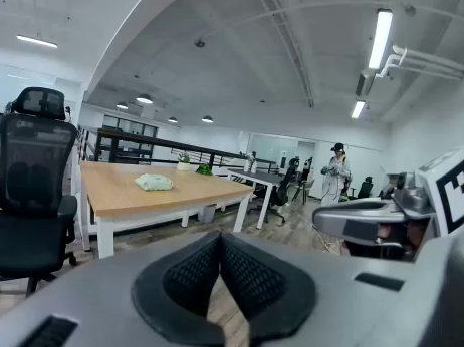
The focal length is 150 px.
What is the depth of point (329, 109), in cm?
477.2
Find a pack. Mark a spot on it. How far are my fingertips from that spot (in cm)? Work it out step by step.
Where the fingertips would meet: at (227, 226), depth ≈ 11.0 cm
Pack: at (154, 184), depth ≈ 72.4 cm
Forward = object depth - fingertip depth = 72.4 - 11.0 = 61.4 cm
Right of the fingertips ≈ -32.4 cm
Down from the fingertips ≈ 8.2 cm
Straight-line distance = sqrt(forward^2 + right^2 + down^2) = sqrt(61.4^2 + (-32.4)^2 + 8.2^2) = 69.9 cm
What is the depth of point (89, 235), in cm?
112.2
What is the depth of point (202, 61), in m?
3.98
